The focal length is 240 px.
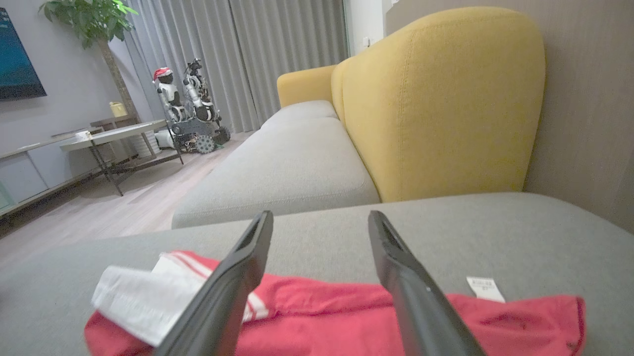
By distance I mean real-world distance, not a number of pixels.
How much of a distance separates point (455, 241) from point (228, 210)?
1.672 feet

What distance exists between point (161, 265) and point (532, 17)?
2.575 ft

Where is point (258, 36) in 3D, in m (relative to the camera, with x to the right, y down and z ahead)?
(-0.769, -2.114, 3.168)

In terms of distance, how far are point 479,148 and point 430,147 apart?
99 millimetres

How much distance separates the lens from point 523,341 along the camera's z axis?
7.18 inches

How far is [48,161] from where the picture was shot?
1823 mm

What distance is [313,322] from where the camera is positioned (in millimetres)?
215

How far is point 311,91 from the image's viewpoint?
2.619 metres

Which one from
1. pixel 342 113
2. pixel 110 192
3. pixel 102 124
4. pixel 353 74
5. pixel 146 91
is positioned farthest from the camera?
pixel 146 91

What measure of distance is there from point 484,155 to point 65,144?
2.576m

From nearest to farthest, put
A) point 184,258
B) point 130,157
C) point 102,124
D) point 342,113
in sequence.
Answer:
1. point 184,258
2. point 342,113
3. point 102,124
4. point 130,157

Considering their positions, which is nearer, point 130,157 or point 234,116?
point 130,157

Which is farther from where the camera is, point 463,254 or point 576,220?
point 576,220

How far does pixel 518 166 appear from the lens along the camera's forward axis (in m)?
0.514

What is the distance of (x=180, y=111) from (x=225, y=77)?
2.518ft

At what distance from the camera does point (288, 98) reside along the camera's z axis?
269.1cm

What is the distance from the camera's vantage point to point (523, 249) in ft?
0.946

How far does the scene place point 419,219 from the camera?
380 mm

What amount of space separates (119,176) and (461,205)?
302.1 centimetres

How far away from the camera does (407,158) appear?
0.521 m

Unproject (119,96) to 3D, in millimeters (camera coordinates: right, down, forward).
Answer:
(-2479, -1275, 2976)

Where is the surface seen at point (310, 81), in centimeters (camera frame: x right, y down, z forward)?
(-7.2, -123.2, 258.4)

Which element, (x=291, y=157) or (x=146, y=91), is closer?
(x=291, y=157)
